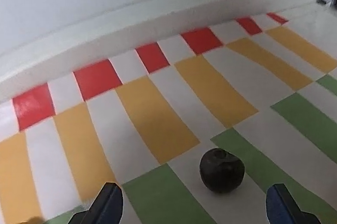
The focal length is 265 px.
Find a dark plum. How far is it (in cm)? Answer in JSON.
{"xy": [222, 171], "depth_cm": 16.4}
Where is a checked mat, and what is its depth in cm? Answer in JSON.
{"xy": [318, 129], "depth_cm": 21.5}
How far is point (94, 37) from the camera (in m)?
0.256
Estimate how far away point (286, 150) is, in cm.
20.1
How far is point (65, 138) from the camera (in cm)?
21.4
